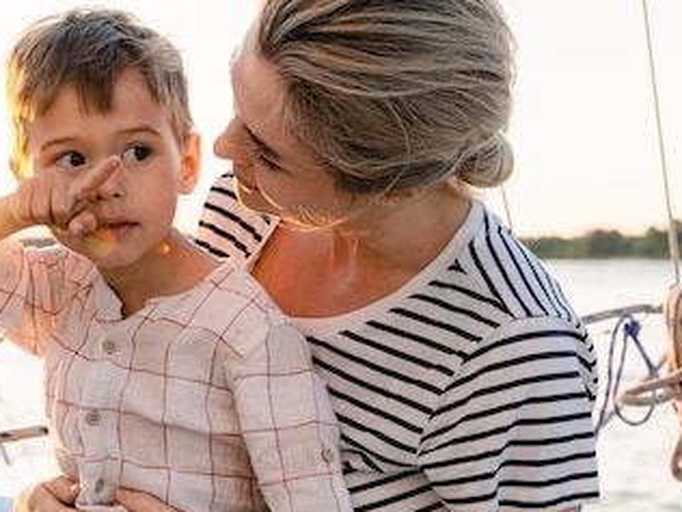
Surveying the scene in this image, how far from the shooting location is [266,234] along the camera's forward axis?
4.88 feet

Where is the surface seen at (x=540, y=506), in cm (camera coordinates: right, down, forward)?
(18, 22, 120)

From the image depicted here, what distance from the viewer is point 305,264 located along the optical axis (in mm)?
1409

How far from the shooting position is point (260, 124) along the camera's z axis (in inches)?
48.4

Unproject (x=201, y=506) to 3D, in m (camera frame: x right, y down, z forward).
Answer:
(-0.13, 0.24, 1.32)

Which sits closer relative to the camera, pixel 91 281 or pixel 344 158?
pixel 344 158

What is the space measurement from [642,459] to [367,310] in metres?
8.93

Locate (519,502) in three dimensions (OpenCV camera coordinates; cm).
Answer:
(16, 22, 120)

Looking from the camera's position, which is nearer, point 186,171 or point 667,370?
point 186,171

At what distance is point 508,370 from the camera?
121 centimetres

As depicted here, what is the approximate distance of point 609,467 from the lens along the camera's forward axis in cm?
954

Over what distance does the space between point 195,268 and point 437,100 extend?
1.08 ft

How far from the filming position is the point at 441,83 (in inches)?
46.1

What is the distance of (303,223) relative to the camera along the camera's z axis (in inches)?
50.0

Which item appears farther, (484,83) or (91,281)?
(91,281)

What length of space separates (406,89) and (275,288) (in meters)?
0.33

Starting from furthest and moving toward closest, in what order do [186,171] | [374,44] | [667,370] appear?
[667,370] → [186,171] → [374,44]

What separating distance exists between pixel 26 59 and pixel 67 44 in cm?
5

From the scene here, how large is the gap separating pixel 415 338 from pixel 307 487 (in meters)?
0.17

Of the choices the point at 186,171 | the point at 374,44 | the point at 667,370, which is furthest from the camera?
the point at 667,370

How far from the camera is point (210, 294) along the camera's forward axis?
1.33 m

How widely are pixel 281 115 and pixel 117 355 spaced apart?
0.30 m

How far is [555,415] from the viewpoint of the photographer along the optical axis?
120cm
